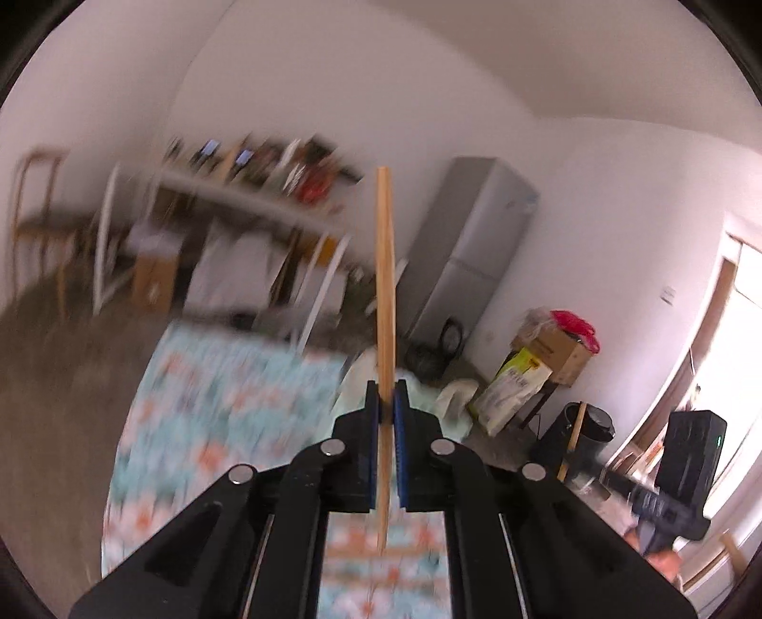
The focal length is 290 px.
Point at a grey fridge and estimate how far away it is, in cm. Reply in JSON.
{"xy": [466, 241], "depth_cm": 210.4}
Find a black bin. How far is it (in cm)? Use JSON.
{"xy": [548, 450], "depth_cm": 133.0}
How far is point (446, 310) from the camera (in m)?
2.328
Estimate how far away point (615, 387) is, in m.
1.391
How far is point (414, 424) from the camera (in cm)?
10.6
